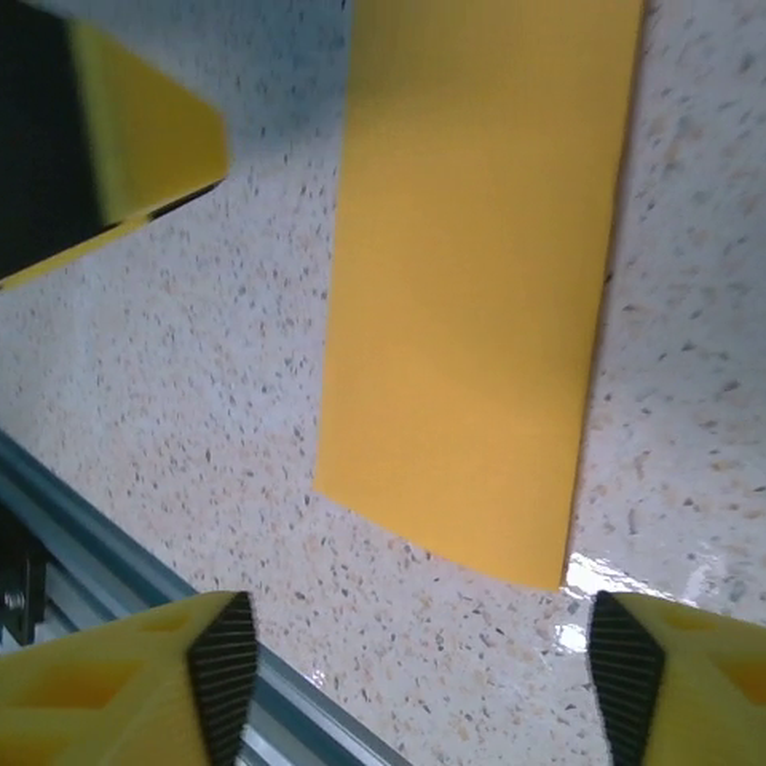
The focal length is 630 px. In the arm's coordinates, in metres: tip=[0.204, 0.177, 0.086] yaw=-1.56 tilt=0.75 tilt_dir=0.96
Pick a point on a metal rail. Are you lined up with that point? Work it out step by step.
Metal rail: at (78, 560)
Spot straight below the gripper: (617, 512)
Error right in the picture ≈ -0.313 m
Error up in the picture ≈ -0.075 m
Picture right, in the arm's axes = (cos(yaw), sin(yaw)) = (cos(-1.56), sin(-1.56)) = (0.011, -1.000)
Picture up, in the arm's axes = (-sin(yaw), cos(yaw)) = (1.000, 0.011)
Move = error right × picture right + error up × picture up = -0.313 × (0.011, -1.000) + (-0.075) × (1.000, 0.011) = (-0.078, 0.312) m
Goal = tip + move = (0.204, 0.177) + (-0.078, 0.312) = (0.126, 0.489) m
Distance to move = √((-0.078)² + 0.312²) = 0.322 m
Lined up (within 0.02 m)? 0.322 ≥ 0.02, so no
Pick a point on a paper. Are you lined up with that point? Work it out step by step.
Paper: at (477, 272)
Spot straight below the gripper: (617, 512)
Error right in the picture ≈ -0.040 m
Error up in the picture ≈ 0.062 m
Picture right, in the arm's axes = (cos(yaw), sin(yaw)) = (cos(-1.56), sin(-1.56)) = (0.011, -1.000)
Picture up, in the arm's axes = (-sin(yaw), cos(yaw)) = (1.000, 0.011)
Move = error right × picture right + error up × picture up = -0.040 × (0.011, -1.000) + 0.062 × (1.000, 0.011) = (0.062, 0.041) m
Goal = tip + move = (0.204, 0.177) + (0.062, 0.041) = (0.266, 0.218) m
Distance to move = √(0.062² + 0.041²) = 0.074 m
Lined up (within 0.02 m)? 0.074 ≥ 0.02, so no
